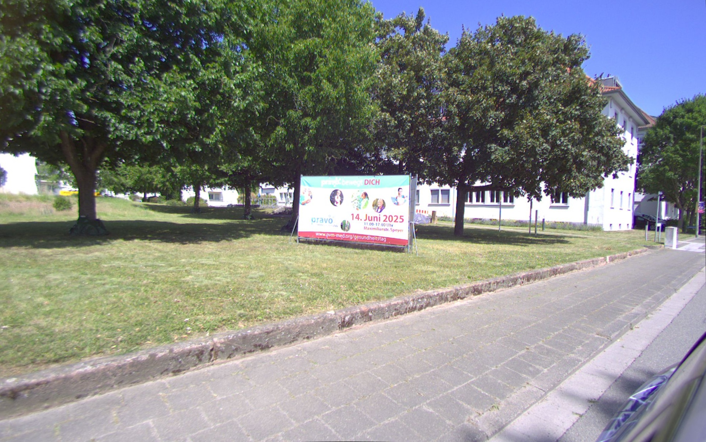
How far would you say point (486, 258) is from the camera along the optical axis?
8469 mm

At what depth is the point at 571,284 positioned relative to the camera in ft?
23.9

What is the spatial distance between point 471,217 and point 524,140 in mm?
24517

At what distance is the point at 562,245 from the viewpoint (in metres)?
13.5

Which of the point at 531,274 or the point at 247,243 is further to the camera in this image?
the point at 247,243

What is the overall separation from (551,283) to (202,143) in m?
9.10

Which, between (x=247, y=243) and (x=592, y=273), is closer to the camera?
(x=592, y=273)

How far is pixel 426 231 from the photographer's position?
863 inches

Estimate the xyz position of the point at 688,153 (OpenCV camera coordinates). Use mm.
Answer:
(30542, -5460, 32797)

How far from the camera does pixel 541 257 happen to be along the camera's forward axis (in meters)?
9.08

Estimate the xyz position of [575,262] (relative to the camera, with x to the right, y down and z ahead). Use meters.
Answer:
(5.52, 1.07, 8.88)

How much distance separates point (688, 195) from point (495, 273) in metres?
41.3

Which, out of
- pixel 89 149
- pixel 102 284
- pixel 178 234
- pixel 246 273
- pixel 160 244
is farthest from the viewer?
pixel 178 234

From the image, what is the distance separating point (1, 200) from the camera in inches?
989

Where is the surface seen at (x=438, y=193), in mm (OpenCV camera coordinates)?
(9615, -2450, 39141)

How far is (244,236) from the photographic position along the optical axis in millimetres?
12346

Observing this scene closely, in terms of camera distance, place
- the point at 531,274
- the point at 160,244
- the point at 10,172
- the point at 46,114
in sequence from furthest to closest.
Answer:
the point at 10,172
the point at 160,244
the point at 46,114
the point at 531,274

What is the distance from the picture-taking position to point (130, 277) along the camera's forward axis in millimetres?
5223

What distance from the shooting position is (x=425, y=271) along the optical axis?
6.68 meters

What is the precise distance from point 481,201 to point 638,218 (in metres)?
19.5

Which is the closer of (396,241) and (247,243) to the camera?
(396,241)

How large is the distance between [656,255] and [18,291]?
17.5 m

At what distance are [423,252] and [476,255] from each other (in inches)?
52.1
